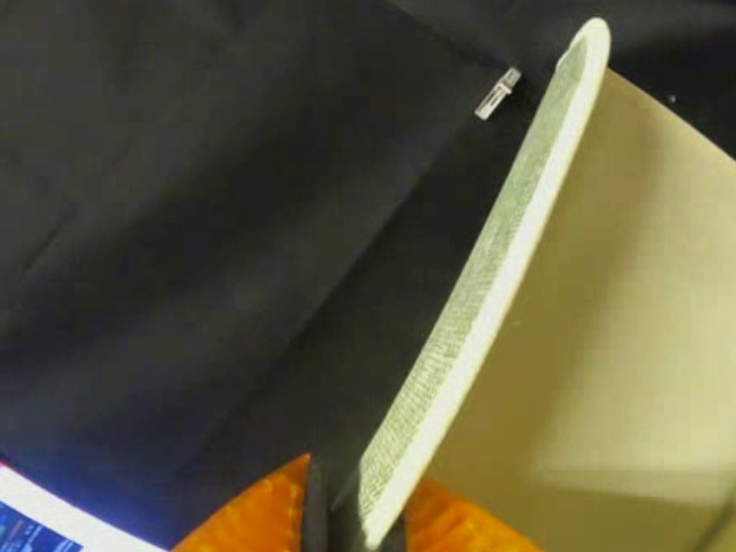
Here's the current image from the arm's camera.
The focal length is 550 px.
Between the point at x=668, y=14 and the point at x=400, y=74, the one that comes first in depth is the point at x=668, y=14.
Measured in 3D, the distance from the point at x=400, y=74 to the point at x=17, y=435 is 96.1cm.
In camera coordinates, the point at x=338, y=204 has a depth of 82.5cm.
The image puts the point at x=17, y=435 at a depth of 76.9cm.
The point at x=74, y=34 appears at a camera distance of 78.0cm.
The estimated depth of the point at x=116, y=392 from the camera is 78.8cm.
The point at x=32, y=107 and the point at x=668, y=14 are 102.4cm apart.
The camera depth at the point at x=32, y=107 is 77.3cm.
